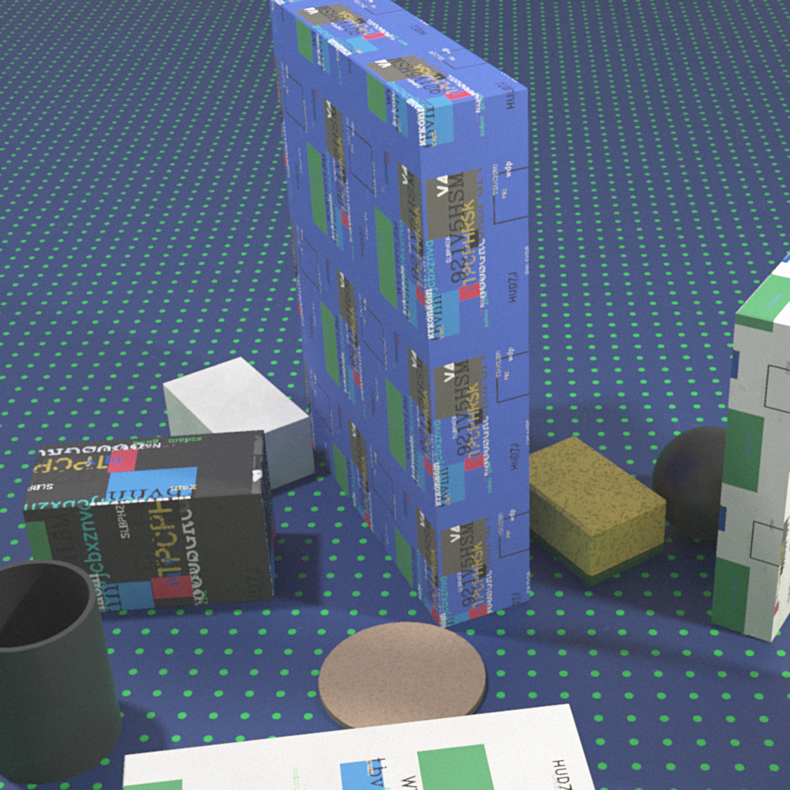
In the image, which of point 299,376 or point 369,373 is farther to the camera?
point 299,376

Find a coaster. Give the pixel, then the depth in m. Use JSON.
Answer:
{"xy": [400, 676], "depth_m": 0.775}

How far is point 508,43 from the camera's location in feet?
5.464

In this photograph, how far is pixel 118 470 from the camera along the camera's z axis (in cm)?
82.6

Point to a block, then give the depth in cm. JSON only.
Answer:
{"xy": [241, 409], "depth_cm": 93.6}

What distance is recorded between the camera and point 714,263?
3.847ft

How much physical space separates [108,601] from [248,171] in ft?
2.100

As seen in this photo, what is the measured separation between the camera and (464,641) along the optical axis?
0.796m

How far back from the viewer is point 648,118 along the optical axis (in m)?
1.446

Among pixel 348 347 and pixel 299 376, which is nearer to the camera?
pixel 348 347

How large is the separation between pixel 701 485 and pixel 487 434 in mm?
147

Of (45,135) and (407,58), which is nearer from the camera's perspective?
(407,58)

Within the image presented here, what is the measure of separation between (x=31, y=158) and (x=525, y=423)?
0.833 meters

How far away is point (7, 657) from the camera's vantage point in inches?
26.95

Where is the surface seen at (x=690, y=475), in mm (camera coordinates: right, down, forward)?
(167, 45, 832)

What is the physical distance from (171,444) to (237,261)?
15.65 inches

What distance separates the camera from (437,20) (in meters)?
1.751

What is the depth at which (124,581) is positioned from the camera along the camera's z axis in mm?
828

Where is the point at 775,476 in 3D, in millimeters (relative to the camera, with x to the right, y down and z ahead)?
(190, 41, 736)
